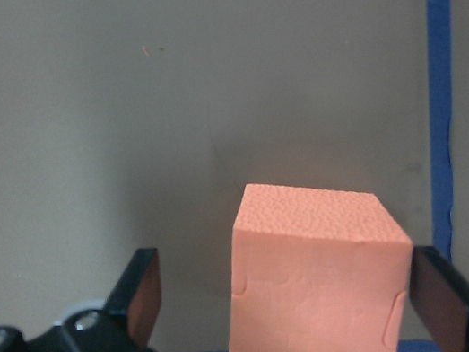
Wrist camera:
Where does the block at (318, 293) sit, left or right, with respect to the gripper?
Right.

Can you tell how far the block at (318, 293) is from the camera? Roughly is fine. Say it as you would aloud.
Fourteen centimetres.

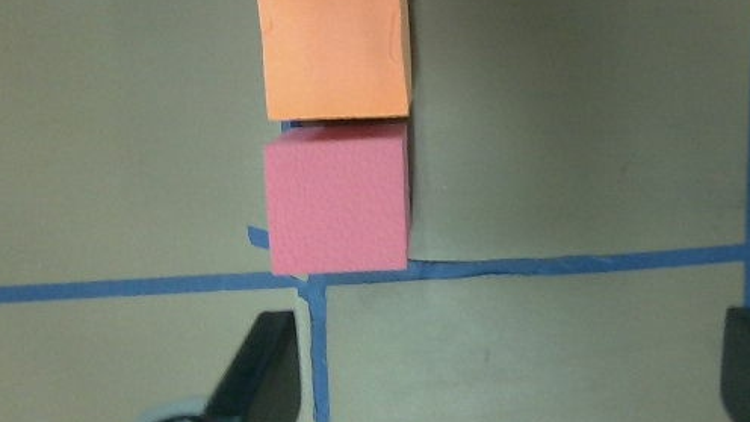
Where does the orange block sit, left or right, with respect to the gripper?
Left.

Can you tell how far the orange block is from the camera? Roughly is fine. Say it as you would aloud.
Thirty centimetres.

